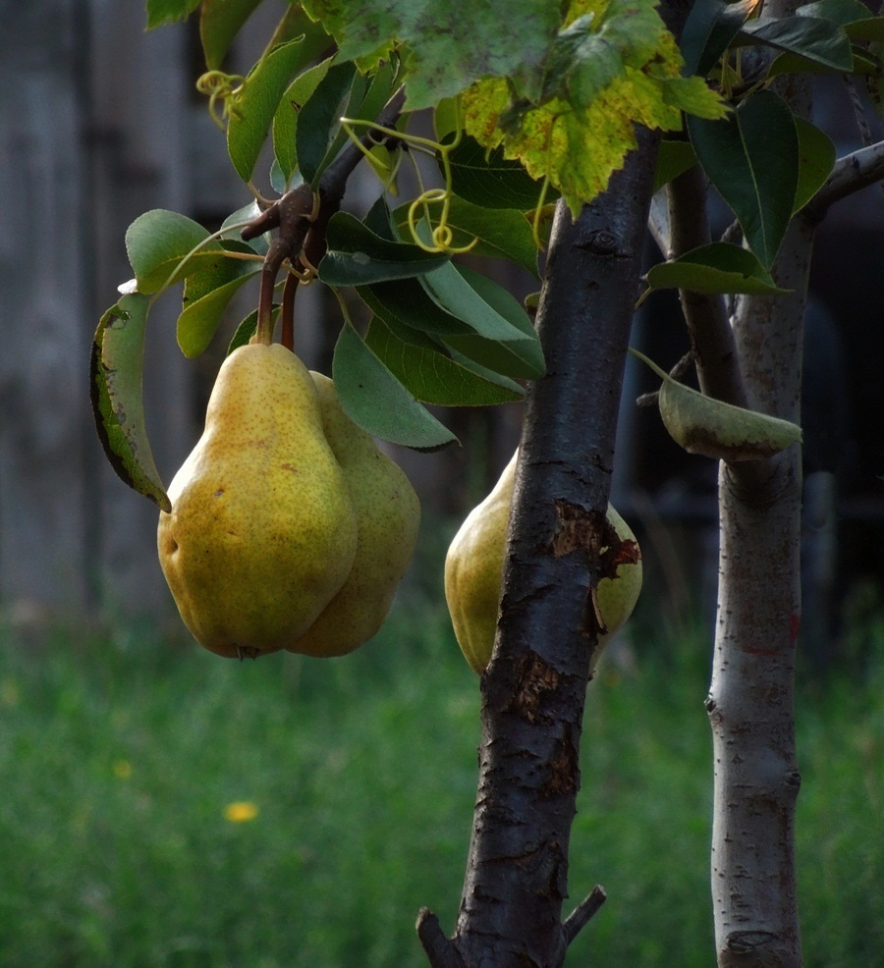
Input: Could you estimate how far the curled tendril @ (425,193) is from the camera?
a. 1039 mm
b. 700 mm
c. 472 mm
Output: b
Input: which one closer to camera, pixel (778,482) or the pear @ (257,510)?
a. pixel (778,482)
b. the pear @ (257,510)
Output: b
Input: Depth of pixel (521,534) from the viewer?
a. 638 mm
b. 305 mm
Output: a
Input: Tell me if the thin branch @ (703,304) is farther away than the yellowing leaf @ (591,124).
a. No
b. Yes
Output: b
